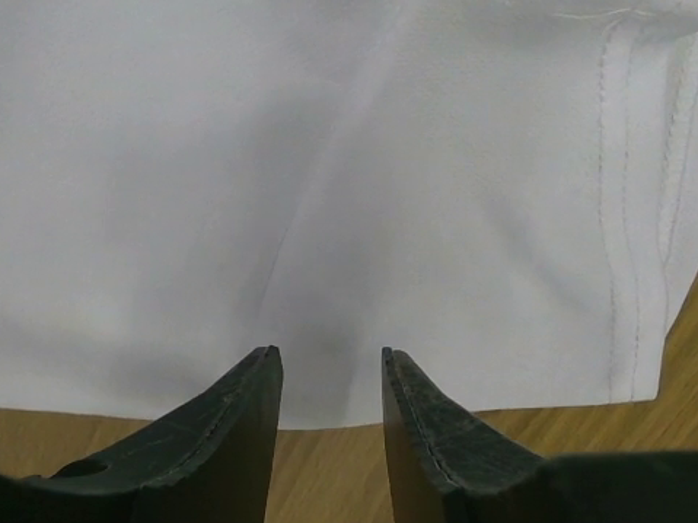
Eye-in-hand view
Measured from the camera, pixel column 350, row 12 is 5.4 inches away.
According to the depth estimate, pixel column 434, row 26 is 5.5 inches from the camera.
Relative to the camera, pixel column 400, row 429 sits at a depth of 4.1 inches.
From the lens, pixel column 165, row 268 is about 6.3 inches away.
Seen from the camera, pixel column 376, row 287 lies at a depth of 6.5 inches.
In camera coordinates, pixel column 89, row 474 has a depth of 2.7 inches.
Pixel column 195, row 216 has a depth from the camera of 6.1 inches.
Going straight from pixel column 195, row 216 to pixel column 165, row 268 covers 0.7 inches.
